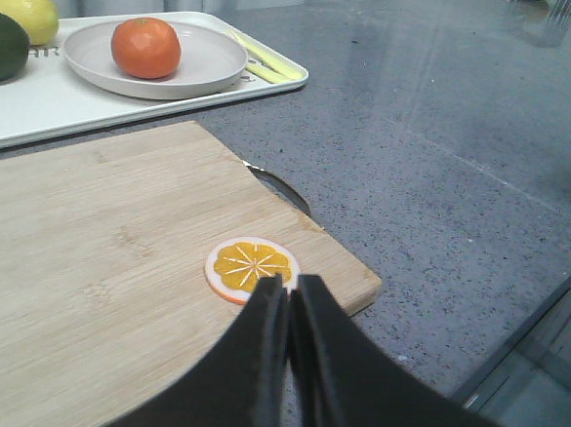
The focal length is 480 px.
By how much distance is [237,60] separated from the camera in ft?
1.86

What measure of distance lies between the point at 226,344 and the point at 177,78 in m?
0.49

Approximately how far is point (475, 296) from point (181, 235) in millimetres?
203

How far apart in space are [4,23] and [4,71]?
0.144 feet

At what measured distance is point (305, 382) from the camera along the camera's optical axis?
97mm

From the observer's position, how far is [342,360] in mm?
80

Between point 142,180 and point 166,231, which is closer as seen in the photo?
point 166,231

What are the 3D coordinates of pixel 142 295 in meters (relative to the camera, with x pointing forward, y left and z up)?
(0.272, 0.080, -0.046)

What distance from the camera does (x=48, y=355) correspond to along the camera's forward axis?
236mm

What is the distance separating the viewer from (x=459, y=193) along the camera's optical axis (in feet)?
1.42

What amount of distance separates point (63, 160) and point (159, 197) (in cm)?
8.5

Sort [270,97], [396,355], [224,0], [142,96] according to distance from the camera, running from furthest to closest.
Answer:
[224,0]
[270,97]
[142,96]
[396,355]

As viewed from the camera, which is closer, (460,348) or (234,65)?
(460,348)

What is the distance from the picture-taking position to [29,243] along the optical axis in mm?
292

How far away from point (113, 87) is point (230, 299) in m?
0.29

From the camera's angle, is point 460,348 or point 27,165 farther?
point 27,165

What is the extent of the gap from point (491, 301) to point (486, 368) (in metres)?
0.05

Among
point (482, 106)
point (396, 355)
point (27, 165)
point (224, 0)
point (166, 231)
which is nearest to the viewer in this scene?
point (396, 355)

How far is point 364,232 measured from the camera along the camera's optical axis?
0.37 meters

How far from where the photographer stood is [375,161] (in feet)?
1.50

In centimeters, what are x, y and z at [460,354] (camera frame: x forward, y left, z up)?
(28.9, -10.4, -8.4)

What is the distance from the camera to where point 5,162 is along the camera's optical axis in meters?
0.35

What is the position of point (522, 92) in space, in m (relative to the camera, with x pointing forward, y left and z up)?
(0.661, -0.329, 0.169)
